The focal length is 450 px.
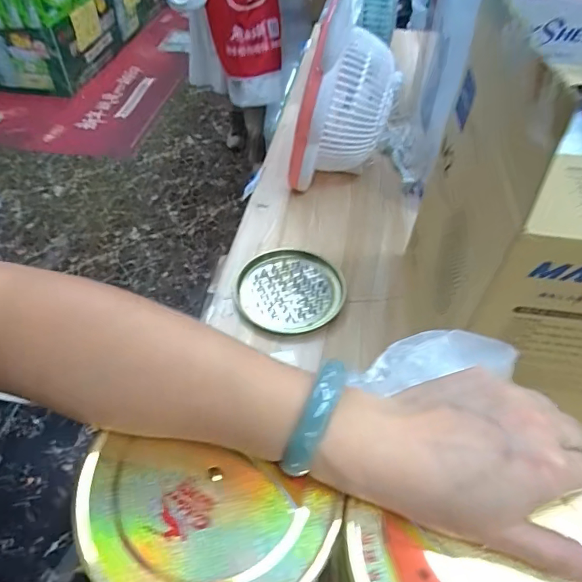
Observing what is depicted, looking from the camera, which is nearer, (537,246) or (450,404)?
(450,404)

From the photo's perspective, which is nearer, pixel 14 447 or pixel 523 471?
pixel 523 471

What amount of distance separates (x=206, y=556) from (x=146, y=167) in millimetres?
2205

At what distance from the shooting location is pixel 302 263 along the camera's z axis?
0.625 meters

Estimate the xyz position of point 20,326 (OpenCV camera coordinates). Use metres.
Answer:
(-0.134, 0.017, 0.225)

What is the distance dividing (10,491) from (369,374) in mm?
1323

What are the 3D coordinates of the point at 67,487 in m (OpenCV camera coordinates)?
(-0.599, 0.526, 1.216)

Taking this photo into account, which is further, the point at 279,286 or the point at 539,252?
the point at 279,286

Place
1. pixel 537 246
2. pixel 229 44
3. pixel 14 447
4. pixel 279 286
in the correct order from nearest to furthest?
pixel 537 246, pixel 279 286, pixel 14 447, pixel 229 44

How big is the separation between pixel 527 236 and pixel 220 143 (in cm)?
218.2

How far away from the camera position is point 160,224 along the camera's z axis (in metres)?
1.949

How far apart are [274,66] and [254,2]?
24.0 centimetres

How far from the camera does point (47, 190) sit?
2.116 m

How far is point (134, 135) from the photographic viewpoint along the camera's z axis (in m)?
2.487

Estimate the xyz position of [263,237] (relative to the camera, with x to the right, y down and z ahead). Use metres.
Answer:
(-0.042, -0.081, 0.684)

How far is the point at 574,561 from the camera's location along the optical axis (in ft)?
0.678

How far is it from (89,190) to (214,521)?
85.97 inches

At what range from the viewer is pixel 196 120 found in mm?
2470

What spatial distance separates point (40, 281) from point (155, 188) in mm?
2041

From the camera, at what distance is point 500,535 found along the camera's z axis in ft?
0.683

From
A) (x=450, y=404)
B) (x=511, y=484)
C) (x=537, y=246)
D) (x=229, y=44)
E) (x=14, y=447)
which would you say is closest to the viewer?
(x=511, y=484)

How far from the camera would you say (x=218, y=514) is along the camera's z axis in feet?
0.759

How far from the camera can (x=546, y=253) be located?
0.289 meters
